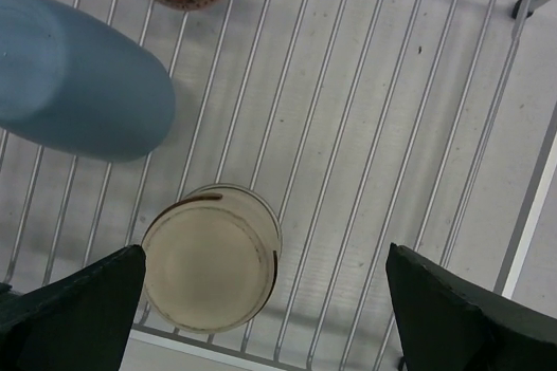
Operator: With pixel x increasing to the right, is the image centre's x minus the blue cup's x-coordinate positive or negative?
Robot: positive
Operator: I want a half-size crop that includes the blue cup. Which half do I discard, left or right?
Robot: right
